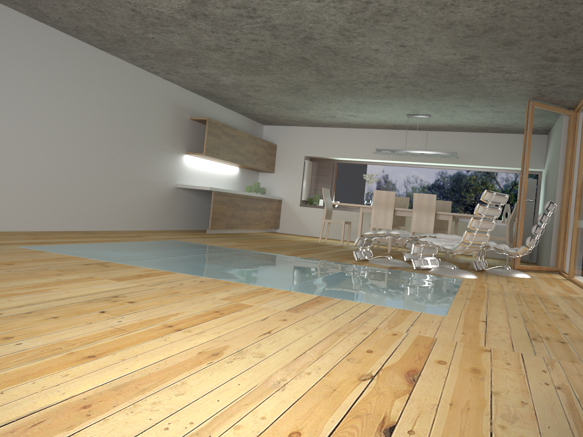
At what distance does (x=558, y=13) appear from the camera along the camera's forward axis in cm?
430

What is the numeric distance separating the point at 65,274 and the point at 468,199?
8881 millimetres

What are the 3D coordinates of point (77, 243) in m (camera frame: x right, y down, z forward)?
(-2.21, 0.41, 5.21)

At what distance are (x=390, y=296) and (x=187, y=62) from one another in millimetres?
4754

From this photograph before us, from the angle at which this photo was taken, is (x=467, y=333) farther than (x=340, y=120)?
No

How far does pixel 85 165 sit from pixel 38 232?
116 centimetres

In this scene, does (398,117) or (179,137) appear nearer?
(179,137)

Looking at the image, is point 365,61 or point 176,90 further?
point 176,90

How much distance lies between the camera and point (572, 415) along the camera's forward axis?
1614 millimetres

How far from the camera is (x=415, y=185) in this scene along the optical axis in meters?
10.9

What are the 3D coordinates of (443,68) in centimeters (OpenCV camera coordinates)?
(185, -164, 614)

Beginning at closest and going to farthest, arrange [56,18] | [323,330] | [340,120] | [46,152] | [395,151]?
[323,330] < [56,18] < [46,152] < [395,151] < [340,120]

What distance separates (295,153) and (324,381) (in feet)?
32.5

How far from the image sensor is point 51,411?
1274 mm

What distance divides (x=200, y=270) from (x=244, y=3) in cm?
253

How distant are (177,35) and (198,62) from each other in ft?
3.47

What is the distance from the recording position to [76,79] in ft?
21.1

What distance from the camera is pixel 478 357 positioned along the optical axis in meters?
2.21

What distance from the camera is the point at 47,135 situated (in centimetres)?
610

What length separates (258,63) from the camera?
6.71m

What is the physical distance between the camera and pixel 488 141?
1000 cm

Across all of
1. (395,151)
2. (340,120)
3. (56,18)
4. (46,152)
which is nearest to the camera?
(56,18)

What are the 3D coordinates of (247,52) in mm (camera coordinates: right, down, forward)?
(-541, -1874, 6270)
